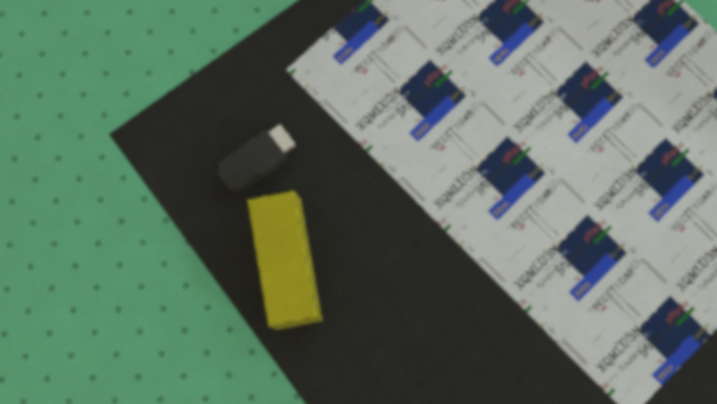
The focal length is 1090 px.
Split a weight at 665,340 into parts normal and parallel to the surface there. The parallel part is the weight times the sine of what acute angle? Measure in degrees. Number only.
0
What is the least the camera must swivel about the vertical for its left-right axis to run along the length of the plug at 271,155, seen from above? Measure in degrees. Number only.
37
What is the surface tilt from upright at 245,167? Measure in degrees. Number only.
89
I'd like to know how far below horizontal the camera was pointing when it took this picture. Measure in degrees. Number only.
78
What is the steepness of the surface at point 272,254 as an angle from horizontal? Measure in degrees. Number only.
0
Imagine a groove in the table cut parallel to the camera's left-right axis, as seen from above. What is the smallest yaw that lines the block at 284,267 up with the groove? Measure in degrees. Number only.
80
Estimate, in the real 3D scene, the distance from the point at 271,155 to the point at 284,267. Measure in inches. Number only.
3
